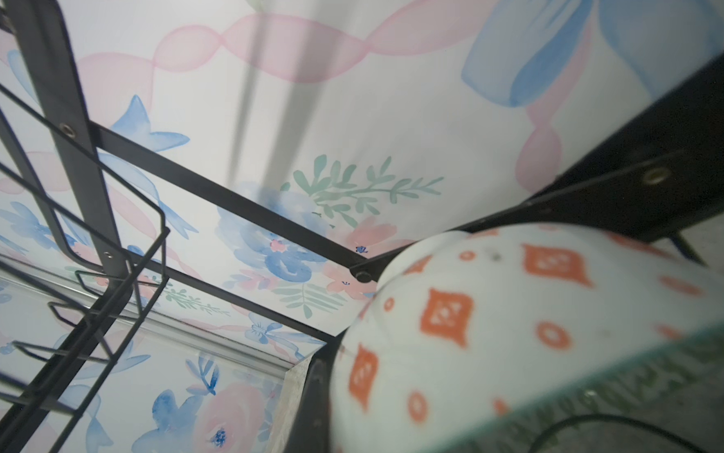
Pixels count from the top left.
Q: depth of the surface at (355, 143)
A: 21 cm.
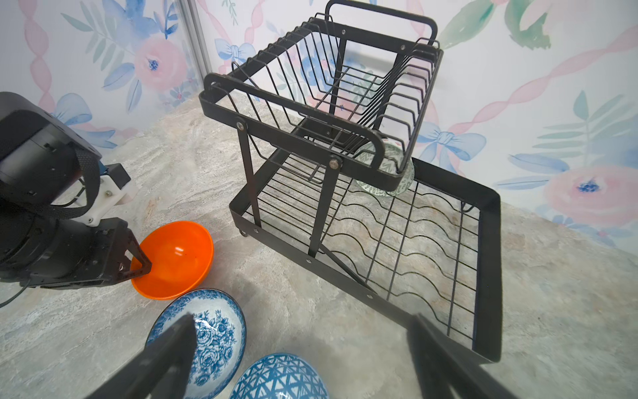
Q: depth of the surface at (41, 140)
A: 17 cm.
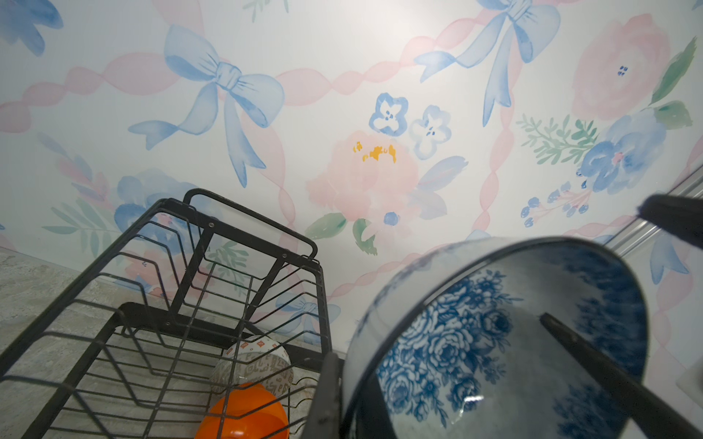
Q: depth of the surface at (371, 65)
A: 34 cm.
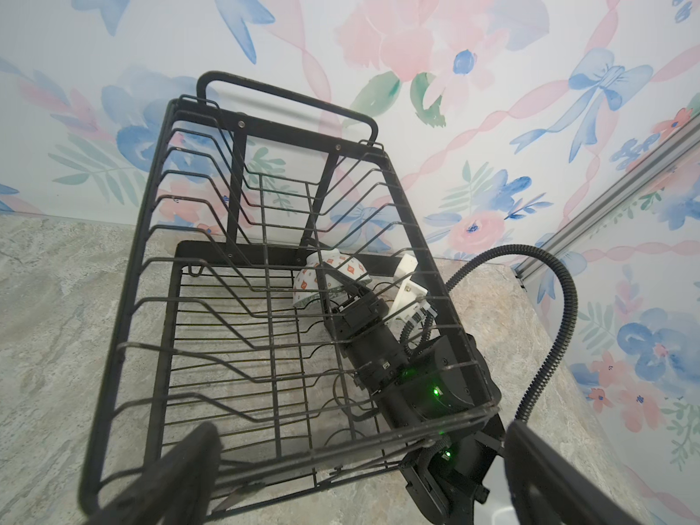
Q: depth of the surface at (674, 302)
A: 52 cm.
